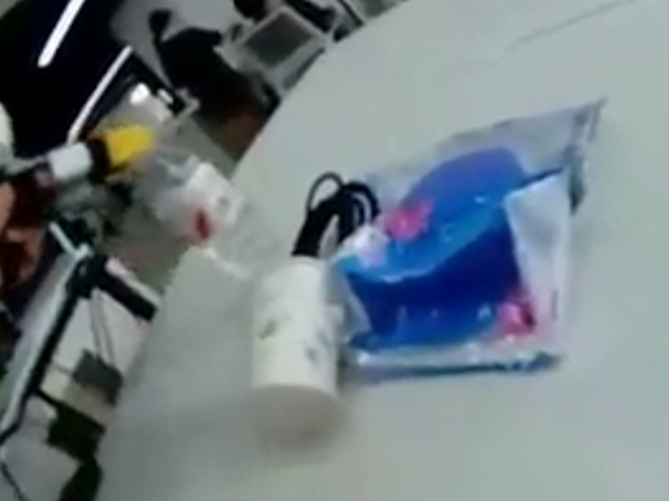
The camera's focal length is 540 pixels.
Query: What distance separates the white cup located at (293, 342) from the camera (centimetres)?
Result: I'd say 29.1 cm.
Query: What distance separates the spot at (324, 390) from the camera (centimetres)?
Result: I'd say 27.9 cm.
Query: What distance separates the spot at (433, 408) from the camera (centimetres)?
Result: I'd say 25.1 cm.
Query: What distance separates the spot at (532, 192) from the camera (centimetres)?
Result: I'd say 22.3 cm.
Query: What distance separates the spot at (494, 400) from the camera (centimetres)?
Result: I'd say 22.5 cm.
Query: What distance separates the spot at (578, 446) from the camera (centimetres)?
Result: I'd say 17.9 cm.
